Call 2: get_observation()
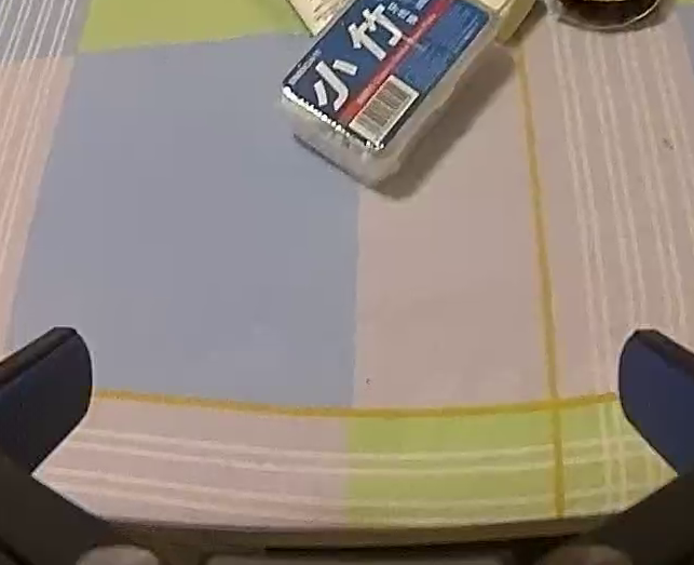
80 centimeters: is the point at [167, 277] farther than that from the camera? nope
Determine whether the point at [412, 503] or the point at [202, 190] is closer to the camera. point at [412, 503]
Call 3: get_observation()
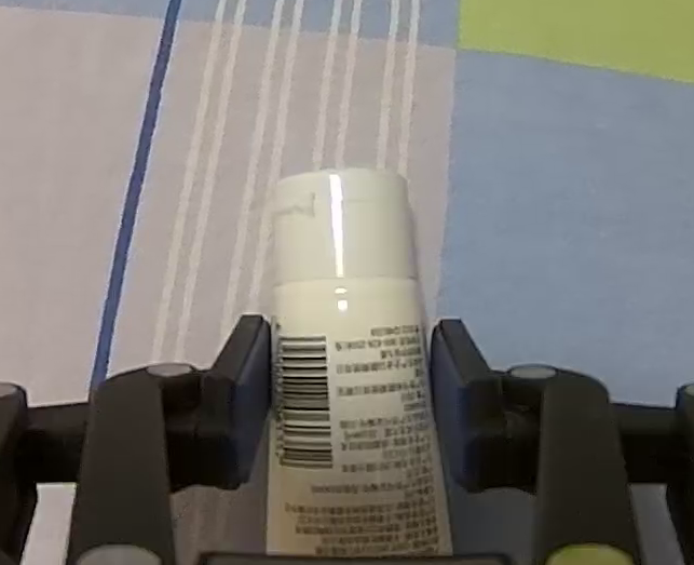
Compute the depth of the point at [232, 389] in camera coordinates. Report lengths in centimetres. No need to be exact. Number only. 12
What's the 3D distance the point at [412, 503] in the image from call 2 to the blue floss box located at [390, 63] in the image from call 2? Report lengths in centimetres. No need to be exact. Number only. 16
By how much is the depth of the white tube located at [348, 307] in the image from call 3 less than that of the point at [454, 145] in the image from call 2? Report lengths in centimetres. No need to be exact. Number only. 17
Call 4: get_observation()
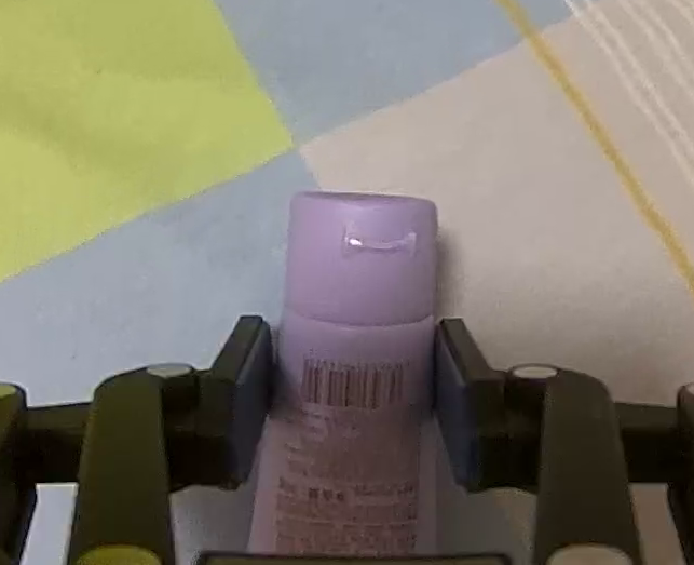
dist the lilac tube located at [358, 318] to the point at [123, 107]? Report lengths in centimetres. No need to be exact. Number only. 10
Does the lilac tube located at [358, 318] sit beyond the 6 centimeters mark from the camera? yep
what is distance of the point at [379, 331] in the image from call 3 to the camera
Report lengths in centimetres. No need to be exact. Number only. 15
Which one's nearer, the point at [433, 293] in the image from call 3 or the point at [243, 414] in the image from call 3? point at [243, 414] in the image from call 3
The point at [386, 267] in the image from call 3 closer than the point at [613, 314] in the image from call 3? yep
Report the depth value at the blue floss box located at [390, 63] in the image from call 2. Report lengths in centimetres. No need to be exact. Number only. 30
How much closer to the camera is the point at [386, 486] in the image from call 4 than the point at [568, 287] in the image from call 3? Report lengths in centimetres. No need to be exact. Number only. 4
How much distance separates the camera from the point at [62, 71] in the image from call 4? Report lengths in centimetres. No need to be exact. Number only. 20
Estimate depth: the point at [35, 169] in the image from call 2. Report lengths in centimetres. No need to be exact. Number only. 35
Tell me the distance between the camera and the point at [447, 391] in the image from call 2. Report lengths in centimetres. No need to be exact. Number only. 28
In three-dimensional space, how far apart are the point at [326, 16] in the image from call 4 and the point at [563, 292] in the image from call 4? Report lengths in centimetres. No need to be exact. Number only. 9
